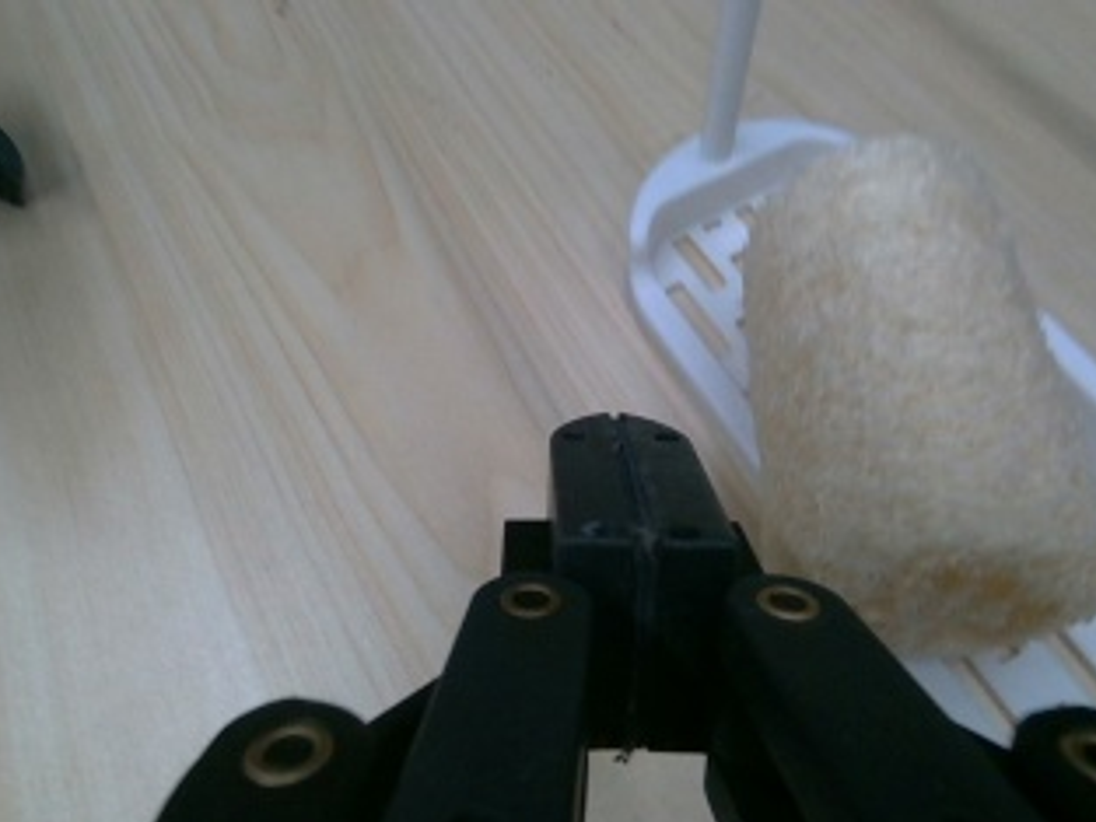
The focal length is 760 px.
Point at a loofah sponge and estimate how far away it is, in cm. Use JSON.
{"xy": [933, 512], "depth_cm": 10.7}
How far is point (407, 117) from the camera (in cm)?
21.1
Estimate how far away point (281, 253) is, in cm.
19.5
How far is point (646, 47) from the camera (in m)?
0.216
